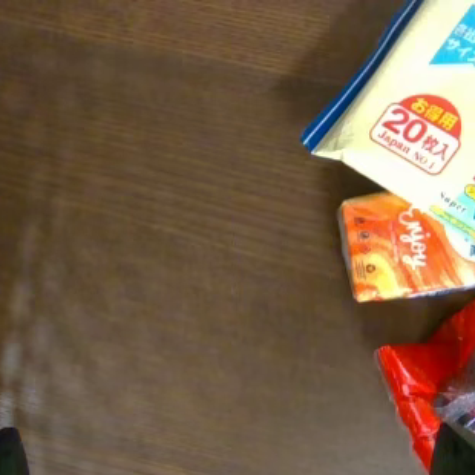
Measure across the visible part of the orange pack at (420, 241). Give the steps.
Actual size ≈ 4.4 cm
Opposite edges: (417, 209), (426, 295)
Size in the image = √((426 - 417)² + (295 - 209)²) = 86 px
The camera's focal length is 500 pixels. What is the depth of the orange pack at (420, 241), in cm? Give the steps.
Depth = focal length × actual size / size in the image = 500 × 4.4 / 86 = 25.6 cm
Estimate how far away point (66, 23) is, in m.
0.29
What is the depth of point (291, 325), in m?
0.29
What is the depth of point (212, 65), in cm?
28.4
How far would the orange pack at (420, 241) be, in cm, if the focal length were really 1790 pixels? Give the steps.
Depth = focal length × actual size / size in the image = 1790 × 4.4 / 86 = 91.6 cm
